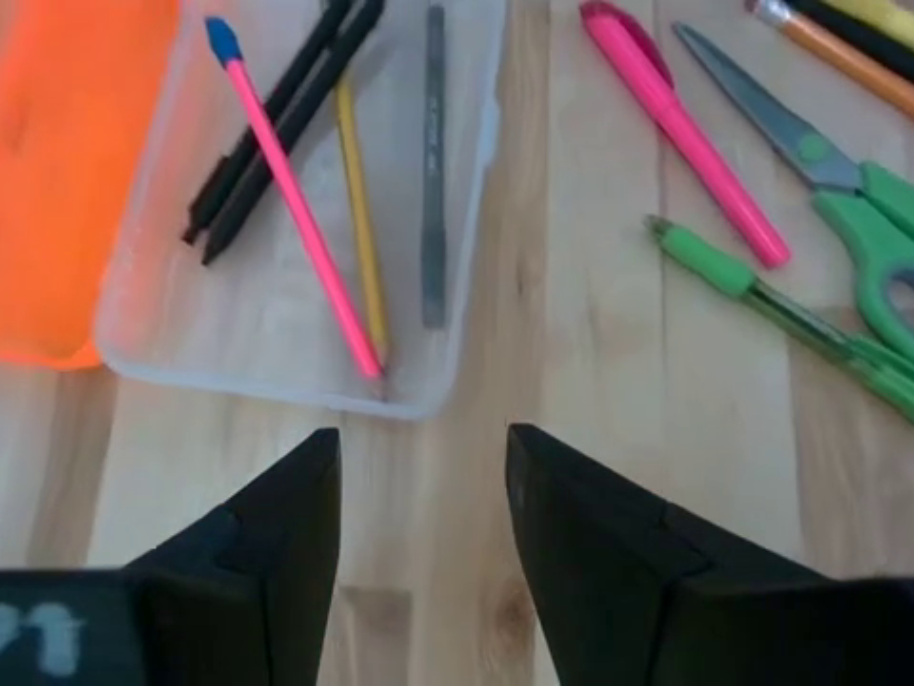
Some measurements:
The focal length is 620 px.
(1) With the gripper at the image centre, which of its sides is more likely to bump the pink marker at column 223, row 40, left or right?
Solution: left
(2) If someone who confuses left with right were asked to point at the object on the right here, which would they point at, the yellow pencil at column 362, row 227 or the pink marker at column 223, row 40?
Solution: the pink marker
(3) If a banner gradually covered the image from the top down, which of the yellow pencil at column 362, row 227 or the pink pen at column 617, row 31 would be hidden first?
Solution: the pink pen
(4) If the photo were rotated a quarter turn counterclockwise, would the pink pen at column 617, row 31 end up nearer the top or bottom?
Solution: top
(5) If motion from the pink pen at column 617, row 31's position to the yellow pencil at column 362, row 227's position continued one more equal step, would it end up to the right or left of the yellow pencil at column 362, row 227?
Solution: left
